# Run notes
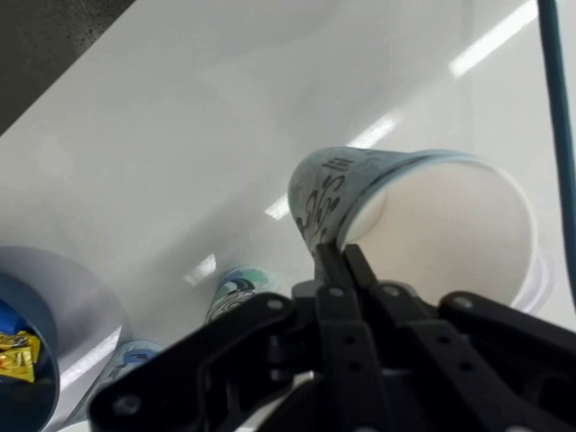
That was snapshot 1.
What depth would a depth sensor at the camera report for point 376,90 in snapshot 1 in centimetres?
~34.4cm
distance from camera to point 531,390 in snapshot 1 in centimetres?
~10.7cm
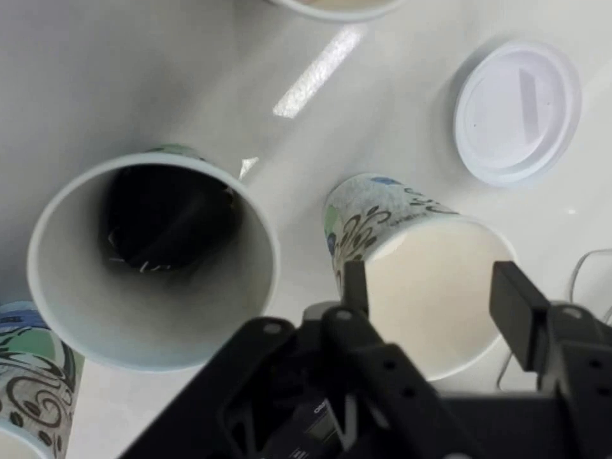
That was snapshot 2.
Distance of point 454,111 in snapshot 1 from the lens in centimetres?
~35.3cm
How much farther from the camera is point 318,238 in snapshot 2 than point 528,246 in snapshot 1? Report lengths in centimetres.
12.6cm
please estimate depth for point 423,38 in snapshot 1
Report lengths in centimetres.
~33.3cm
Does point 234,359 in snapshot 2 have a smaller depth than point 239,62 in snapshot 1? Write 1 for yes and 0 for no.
1
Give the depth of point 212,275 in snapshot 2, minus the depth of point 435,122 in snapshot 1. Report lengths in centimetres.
-11.5cm
